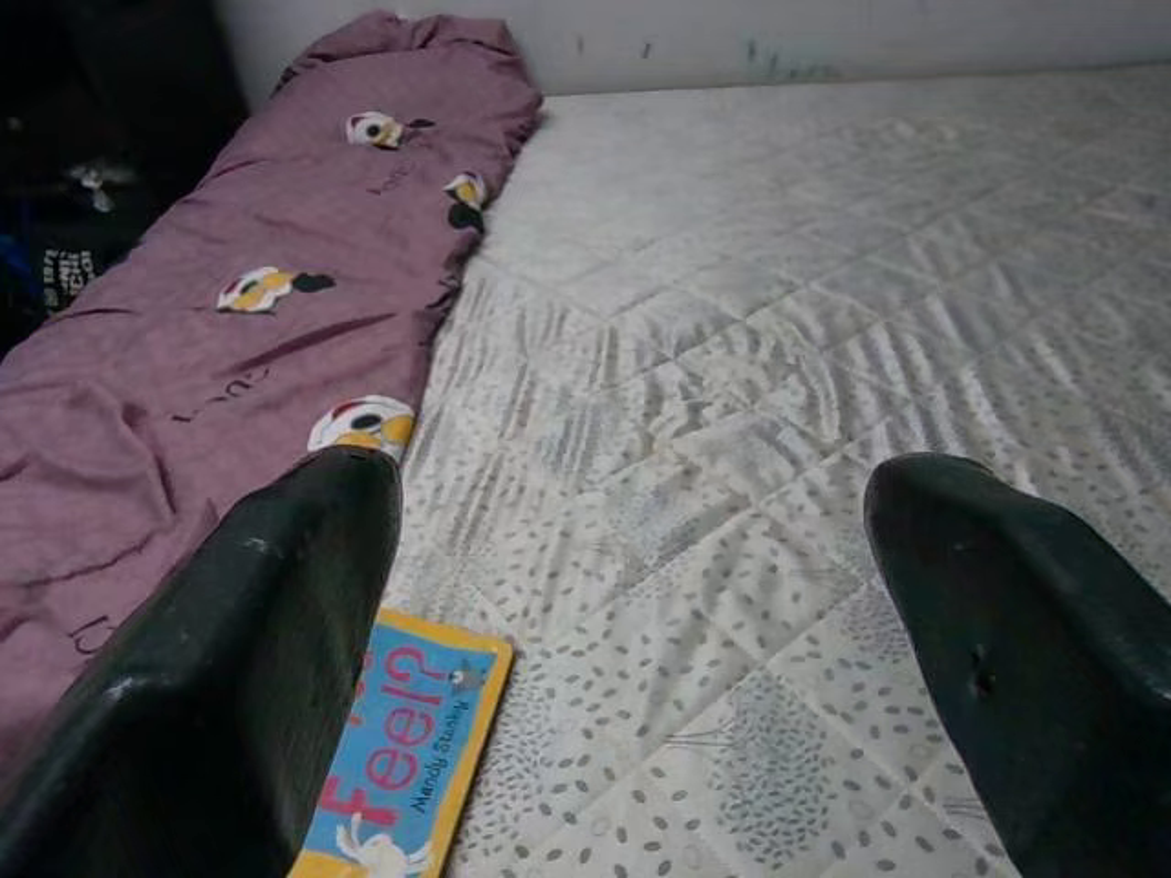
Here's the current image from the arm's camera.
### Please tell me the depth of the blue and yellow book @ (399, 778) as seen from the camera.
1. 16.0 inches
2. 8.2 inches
1

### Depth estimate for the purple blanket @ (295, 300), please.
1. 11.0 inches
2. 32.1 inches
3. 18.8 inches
2

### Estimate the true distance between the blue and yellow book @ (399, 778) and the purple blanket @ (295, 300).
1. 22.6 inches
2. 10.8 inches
1

